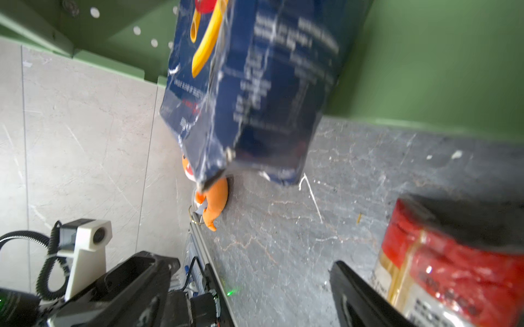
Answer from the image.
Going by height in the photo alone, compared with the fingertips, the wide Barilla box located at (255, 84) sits higher.
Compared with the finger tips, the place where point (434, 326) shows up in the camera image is lower.
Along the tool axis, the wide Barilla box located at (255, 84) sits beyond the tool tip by 1 centimetre.
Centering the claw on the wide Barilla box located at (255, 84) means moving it 0 centimetres right and 8 centimetres up.
